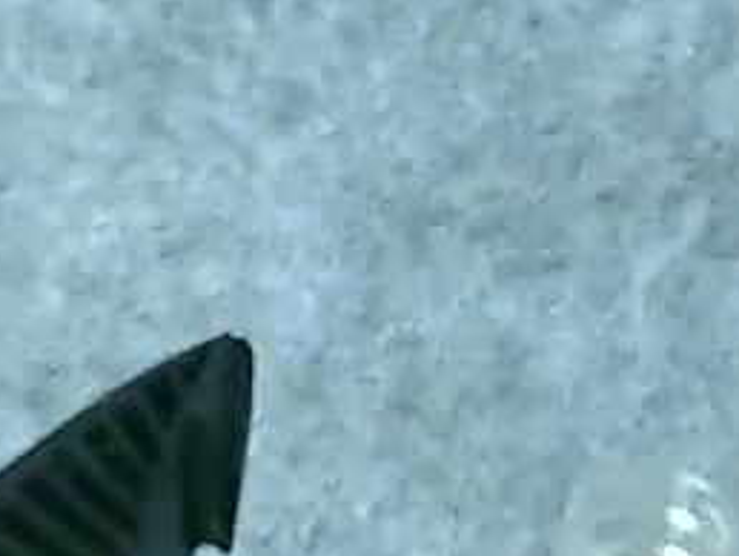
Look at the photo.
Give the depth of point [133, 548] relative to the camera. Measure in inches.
Its depth is about 4.0 in.
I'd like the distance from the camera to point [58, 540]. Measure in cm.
It's 10.0 cm away.
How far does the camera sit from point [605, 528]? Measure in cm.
15.6 cm from the camera.
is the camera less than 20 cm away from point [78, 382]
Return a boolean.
true
